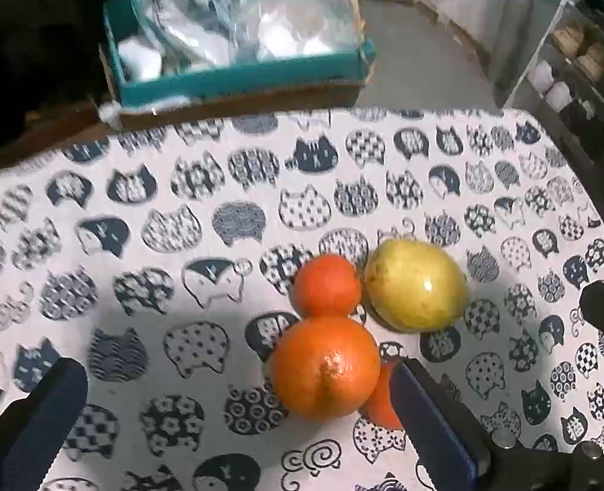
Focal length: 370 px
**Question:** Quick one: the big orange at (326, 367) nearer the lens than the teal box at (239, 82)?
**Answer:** yes

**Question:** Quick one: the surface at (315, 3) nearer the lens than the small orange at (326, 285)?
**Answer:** no

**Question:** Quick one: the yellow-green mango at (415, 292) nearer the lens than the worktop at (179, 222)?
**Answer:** yes

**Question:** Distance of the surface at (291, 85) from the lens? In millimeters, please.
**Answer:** roughly 441 millimeters

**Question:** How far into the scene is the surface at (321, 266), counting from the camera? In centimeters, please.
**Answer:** roughly 22.9 centimeters

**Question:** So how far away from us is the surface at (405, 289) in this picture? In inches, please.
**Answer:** roughly 8.7 inches

